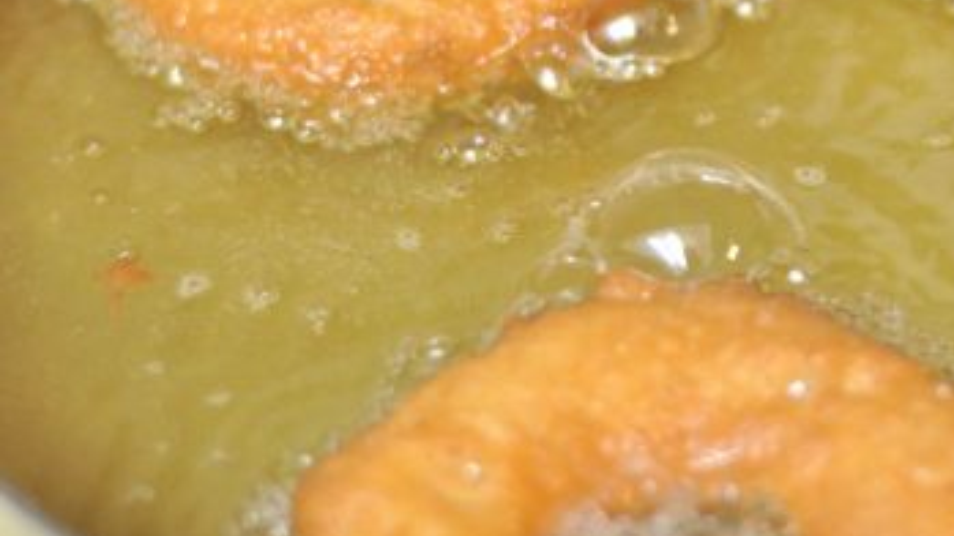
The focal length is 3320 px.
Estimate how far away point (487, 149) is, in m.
0.427
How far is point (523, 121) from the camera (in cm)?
43.0
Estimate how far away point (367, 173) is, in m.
0.425
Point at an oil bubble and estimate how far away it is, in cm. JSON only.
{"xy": [687, 217], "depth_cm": 41.9}
